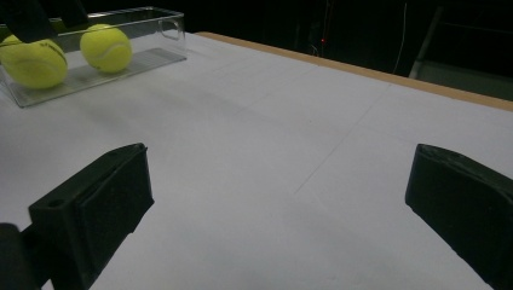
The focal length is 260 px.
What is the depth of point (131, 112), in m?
0.302
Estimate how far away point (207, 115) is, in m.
0.301
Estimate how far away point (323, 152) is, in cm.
25.0
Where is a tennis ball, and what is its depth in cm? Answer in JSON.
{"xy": [105, 47], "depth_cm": 34.8}
